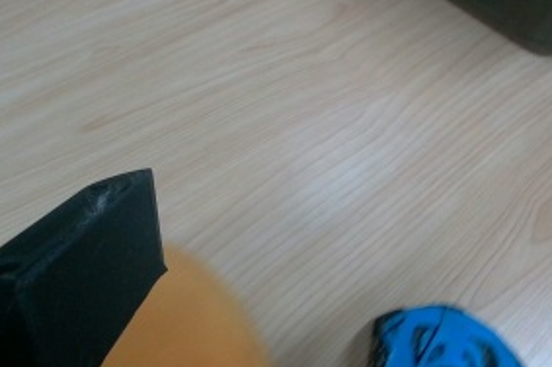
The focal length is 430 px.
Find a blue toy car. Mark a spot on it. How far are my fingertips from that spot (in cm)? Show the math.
Where the fingertips would meet: at (363, 202), depth: about 11.4 cm
Blue toy car: at (443, 364), depth: about 17.8 cm
Ahead = object depth - fingertip depth = 17.8 - 11.4 = 6.4 cm
Right of the fingertips: about 3.9 cm
Down from the fingertips: about 7.3 cm
Distance = sqrt(ahead^2 + right^2 + down^2) = sqrt(6.4^2 + 3.9^2 + 7.3^2) = 10.5 cm
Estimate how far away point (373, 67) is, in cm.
30.7
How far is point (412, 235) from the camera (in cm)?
23.6
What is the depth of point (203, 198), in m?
0.239
